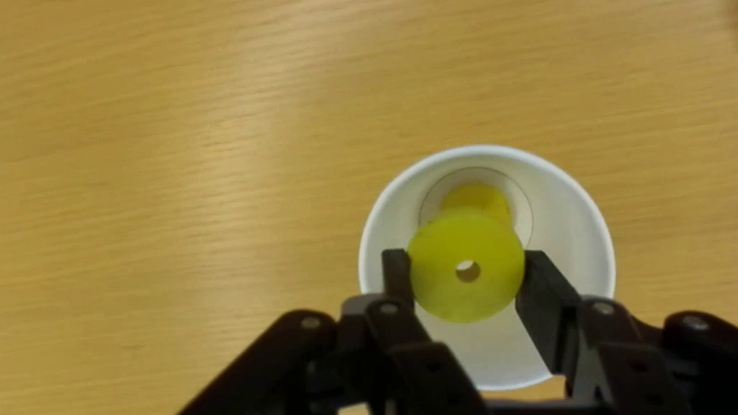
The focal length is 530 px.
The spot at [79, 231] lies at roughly 34.1 cm from the camera.
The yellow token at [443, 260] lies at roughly 16.3 cm from the camera.
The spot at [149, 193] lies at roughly 32.8 cm from the camera.
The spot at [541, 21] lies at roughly 27.2 cm from the camera.
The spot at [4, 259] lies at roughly 35.6 cm from the camera.
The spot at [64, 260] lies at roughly 34.6 cm from the camera.
